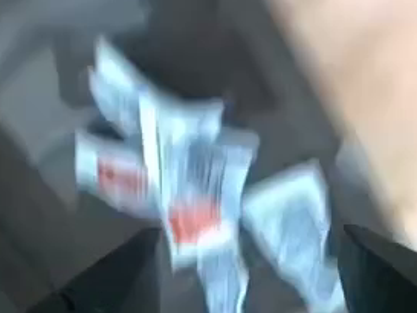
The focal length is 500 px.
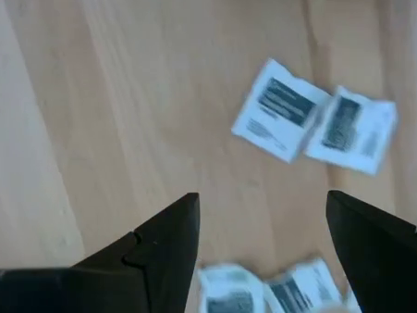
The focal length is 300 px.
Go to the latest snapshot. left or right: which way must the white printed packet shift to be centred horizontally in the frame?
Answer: left
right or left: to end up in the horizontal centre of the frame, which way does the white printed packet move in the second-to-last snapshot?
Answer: right
